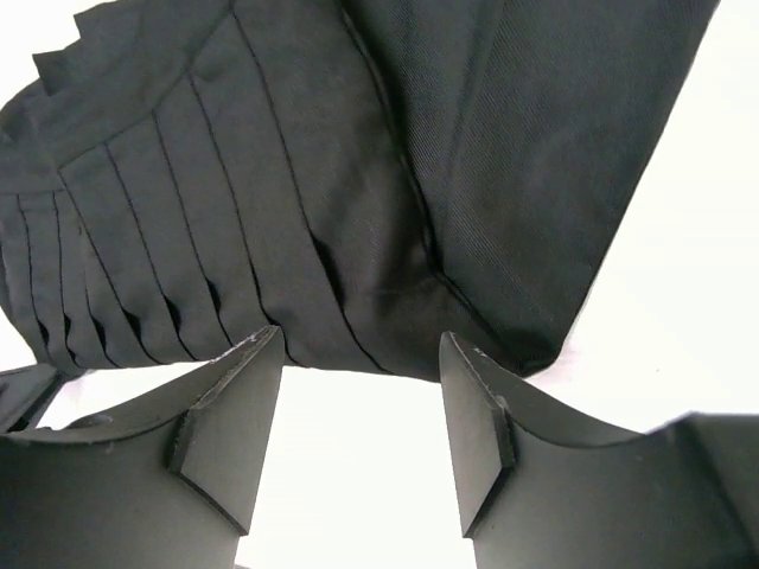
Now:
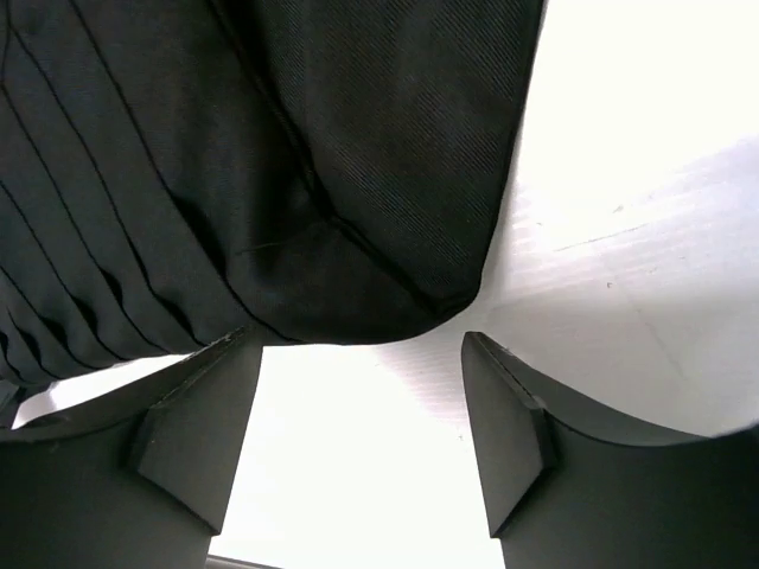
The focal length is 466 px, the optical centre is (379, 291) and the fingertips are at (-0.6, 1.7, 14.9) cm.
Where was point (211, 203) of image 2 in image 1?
[345, 248]
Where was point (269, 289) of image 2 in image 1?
[380, 327]
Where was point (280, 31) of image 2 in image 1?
[424, 119]
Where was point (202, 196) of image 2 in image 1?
[338, 240]
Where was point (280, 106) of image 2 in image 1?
[415, 178]
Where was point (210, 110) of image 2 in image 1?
[364, 174]
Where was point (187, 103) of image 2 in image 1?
[344, 165]
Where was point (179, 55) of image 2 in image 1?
[346, 126]
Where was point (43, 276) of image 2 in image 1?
[139, 274]
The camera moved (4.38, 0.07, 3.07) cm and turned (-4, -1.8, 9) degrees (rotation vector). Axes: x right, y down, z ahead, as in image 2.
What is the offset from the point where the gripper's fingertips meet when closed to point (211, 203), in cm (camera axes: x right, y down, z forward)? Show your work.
Match in image 1: (345, 248)
Lens distortion: small
With the camera's turn undone = (345, 248) rotated by (4, 1.8, -9) degrees = (351, 220)
Parallax in x = 351 - 211 = 140 px
Pixels from centre = 351 - 379 = -28 px
Depth = (focal length · move right - pixels from centre · move ahead) / parallax = (466 · 4.38 - (-28) · 3.07) / 140 = (2041.08 - (-85.96)) / 140 = 2127.04 / 140 = 15.2 cm
Right of the camera = (x - centre x) · depth / focal length = (211 - 379) · 15.2 / 466 = -5.5 cm
Down from the camera = (y - centre y) · depth / focal length = (203 - 291) · 15.2 / 466 = -2.9 cm
Offset = (right, down, depth) - fingertips = (-5.5, -2.9, 15.2) - (-0.6, 1.7, 14.9) = (-4.9, -4.6, 0.3) cm
If I closed now, would that point be between the fingertips? no
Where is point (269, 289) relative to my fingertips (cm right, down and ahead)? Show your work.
Match in image 1: (380, 327)
Lens distortion: small
With the camera's turn undone = (380, 327) rotated by (4, 1.8, -9) degrees = (398, 293)
Parallax in x = 398 - 269 = 129 px
Pixels from centre = 398 - 379 = 19 px
Depth = (focal length · move right - pixels from centre · move ahead) / parallax = (466 · 4.38 - 19 · 3.07) / 129 = (2041.08 - 58.33) / 129 = 1982.75 / 129 = 15.4 cm
Right of the camera = (x - centre x) · depth / focal length = (269 - 379) · 15.4 / 466 = -3.6 cm
Down from the camera = (y - centre y) · depth / focal length = (289 - 291) · 15.4 / 466 = -0.1 cm
Offset = (right, down, depth) - fingertips = (-3.6, -0.1, 15.4) - (-0.6, 1.7, 14.9) = (-3.0, -1.8, 0.5) cm
If I closed now, would that point be between the fingertips? no
